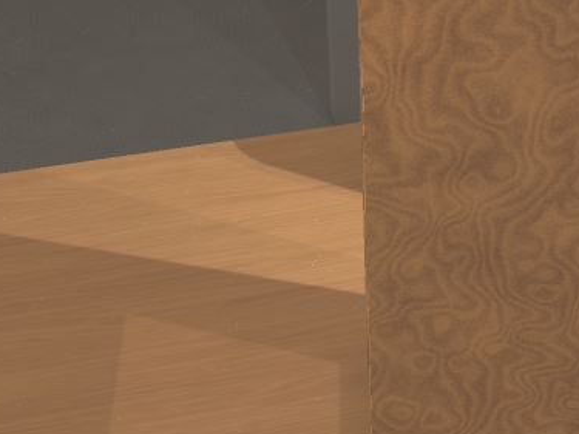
real distance the spot at pixel (454, 101) to the spot at pixel (527, 130) ... 18 millimetres
sensor-to-spot at pixel (338, 85) distance ... 2207 millimetres
distance from camera to the spot at pixel (162, 105) ... 2316 millimetres
the spot at pixel (527, 130) observed depth ... 346 millimetres
